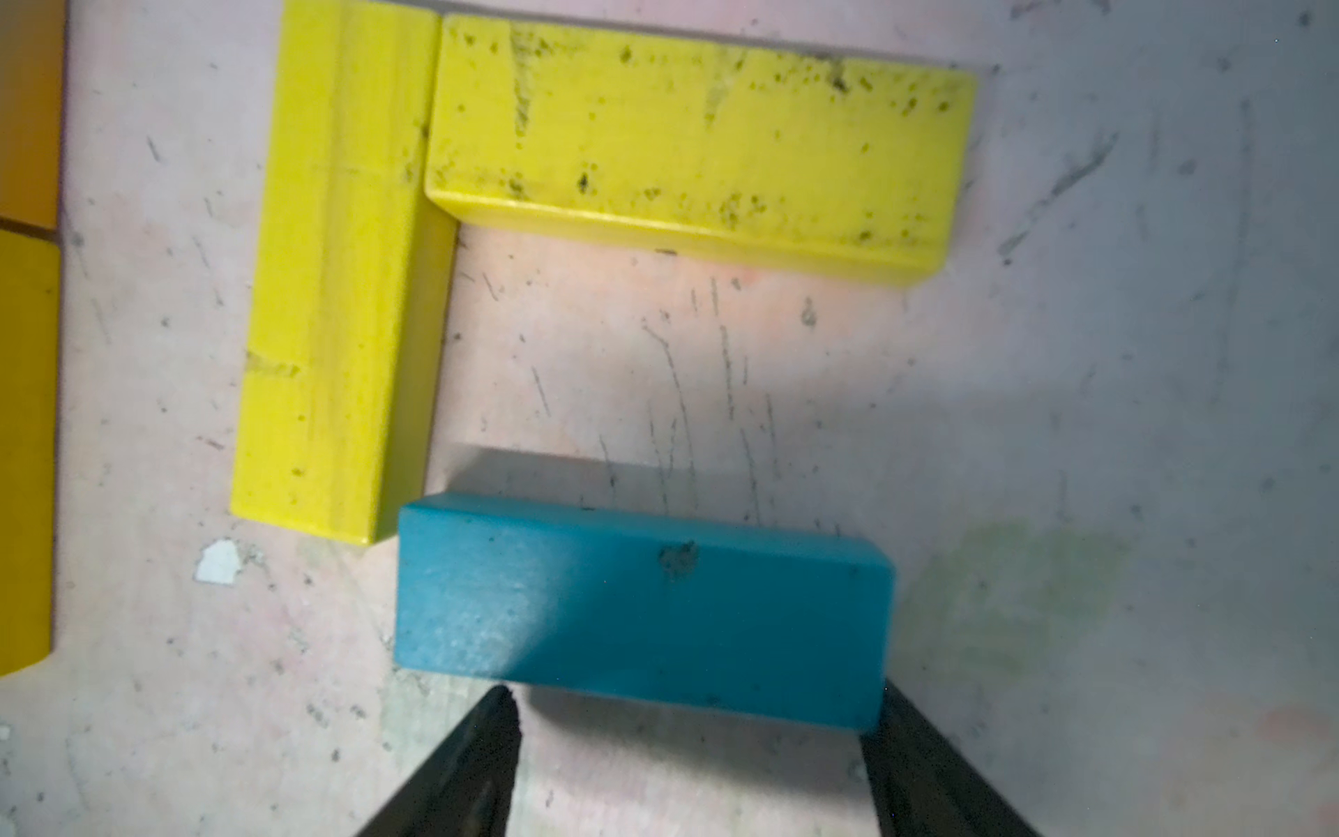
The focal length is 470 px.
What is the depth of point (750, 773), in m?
0.101
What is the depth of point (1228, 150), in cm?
8.6
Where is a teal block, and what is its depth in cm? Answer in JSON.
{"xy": [727, 617], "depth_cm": 8.4}
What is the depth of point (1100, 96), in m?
0.088
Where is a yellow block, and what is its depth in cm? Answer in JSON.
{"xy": [356, 236], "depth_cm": 8.5}
